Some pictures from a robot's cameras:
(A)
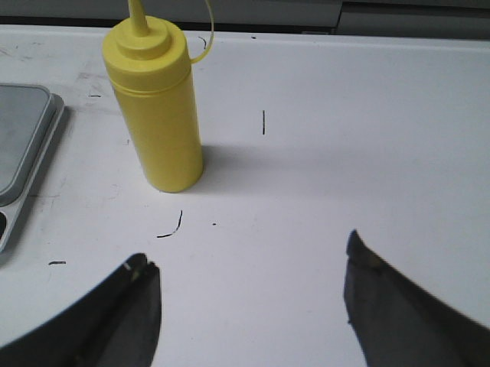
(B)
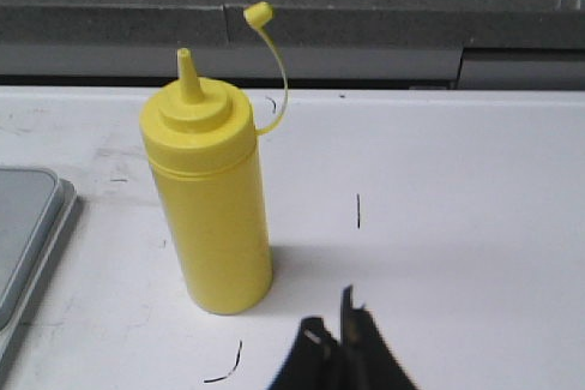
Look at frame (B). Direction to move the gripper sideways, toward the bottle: left.
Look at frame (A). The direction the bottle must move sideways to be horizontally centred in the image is right.
